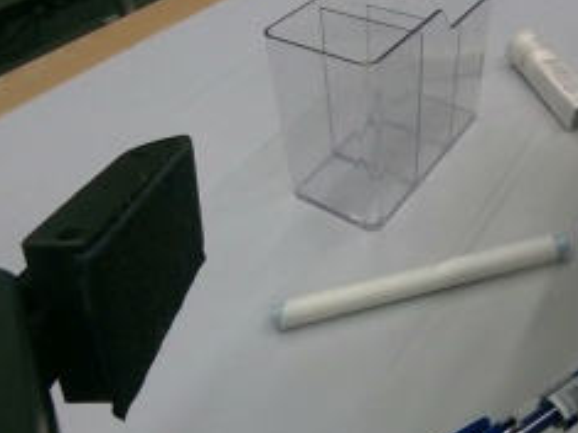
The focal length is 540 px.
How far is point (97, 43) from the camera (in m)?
0.502
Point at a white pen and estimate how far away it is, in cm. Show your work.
Location: (316, 308)
Endpoints: (271, 319), (569, 241)
Apparent span = sqrt((569 - 271)^2 + (319 - 241)^2) = 308 px
Actual span ≈ 14.9 cm
Depth = focal length * actual span / apparent span = 540 * 14.9 / 308 = 26.1 cm
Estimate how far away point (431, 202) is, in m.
0.304
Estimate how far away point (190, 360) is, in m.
0.241
